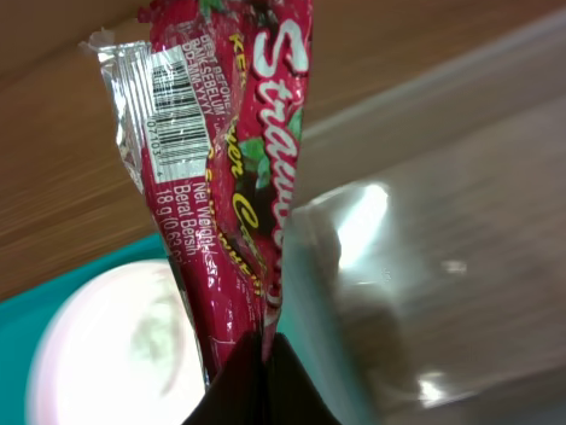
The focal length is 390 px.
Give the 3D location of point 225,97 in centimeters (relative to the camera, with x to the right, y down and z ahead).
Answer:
(-1.6, -3.1, 10.3)

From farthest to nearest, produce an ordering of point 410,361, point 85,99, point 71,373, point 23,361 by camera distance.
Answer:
point 85,99 → point 23,361 → point 71,373 → point 410,361

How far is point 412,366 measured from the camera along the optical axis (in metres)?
0.26

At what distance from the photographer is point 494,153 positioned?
0.913 ft

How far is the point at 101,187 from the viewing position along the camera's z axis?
0.33m

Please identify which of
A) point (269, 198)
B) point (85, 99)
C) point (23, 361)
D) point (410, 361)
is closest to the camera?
point (269, 198)

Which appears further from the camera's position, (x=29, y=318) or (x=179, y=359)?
(x=29, y=318)

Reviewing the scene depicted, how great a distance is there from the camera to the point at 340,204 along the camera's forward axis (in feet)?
0.94

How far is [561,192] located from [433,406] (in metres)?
0.16

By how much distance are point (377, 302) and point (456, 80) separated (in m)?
0.17

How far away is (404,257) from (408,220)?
0.03 m

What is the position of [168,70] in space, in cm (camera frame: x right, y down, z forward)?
(-3.3, -4.0, 10.9)

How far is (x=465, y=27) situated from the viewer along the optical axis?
30.1 centimetres

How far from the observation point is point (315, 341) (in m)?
0.27

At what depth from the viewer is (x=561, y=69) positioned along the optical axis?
282 millimetres

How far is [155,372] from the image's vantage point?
0.28m

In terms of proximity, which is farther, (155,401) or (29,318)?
(29,318)

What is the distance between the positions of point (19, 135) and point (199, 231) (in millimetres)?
345

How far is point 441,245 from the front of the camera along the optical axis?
27.3 cm

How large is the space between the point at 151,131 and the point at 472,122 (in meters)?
0.25

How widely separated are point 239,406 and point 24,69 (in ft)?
1.41

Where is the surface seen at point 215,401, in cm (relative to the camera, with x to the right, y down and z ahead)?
(-1.1, 3.0, 6.1)

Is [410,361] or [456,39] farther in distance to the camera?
[456,39]
